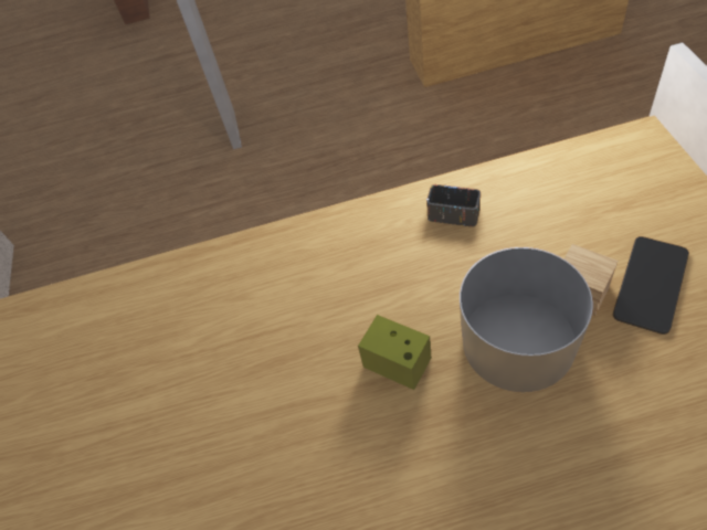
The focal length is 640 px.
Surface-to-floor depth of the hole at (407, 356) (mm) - 10 millimetres
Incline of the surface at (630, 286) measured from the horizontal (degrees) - 0 degrees
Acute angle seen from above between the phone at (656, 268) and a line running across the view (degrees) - 64 degrees
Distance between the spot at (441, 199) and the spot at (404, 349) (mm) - 316 millimetres
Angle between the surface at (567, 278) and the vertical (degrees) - 2 degrees
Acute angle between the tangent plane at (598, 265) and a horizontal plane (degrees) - 0 degrees
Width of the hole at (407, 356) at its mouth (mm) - 12 millimetres
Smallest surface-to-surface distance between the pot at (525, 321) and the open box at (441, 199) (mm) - 138 millimetres
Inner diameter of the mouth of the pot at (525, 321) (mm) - 159 millimetres
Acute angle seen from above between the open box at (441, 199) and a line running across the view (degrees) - 16 degrees
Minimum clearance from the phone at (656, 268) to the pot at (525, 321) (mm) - 60 millimetres
